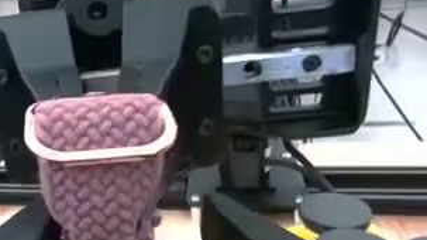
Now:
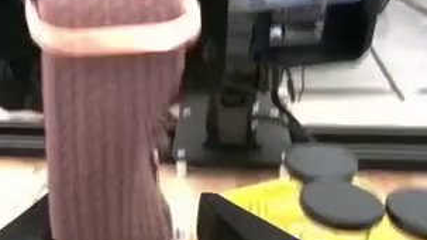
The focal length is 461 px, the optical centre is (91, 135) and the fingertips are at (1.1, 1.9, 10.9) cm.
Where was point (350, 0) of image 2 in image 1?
[343, 71]
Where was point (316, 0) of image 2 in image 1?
[310, 73]
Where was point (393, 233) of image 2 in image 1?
out of view
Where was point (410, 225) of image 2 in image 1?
out of view
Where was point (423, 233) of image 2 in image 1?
out of view
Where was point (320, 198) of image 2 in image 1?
out of view
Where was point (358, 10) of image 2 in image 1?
[351, 82]
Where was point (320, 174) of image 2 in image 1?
[334, 224]
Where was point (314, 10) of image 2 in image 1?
[310, 79]
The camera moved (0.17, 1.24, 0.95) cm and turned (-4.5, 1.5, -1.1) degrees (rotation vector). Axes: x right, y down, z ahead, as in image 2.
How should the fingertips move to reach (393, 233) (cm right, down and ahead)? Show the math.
In image 1: out of view, so can't triangulate
Depth ≈ 26.4 cm
Right of the camera ≈ 17.5 cm
Down from the camera ≈ 5.7 cm
From the fingertips = (right, down, depth) − fingertips = (17.5, 5.7, 26.4) − (1.1, 1.9, 10.9) = (16.4, 3.8, 15.5) cm
If I closed now, would that point be between the fingertips? no
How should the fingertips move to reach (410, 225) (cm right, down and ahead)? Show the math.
In image 1: out of view, so can't triangulate
Depth ≈ 25.0 cm
Right of the camera ≈ 17.5 cm
Down from the camera ≈ 4.9 cm
From the fingertips = (right, down, depth) − fingertips = (17.5, 4.9, 25.0) − (1.1, 1.9, 10.9) = (16.4, 3.0, 14.1) cm
If I closed now, would that point be between the fingertips? no
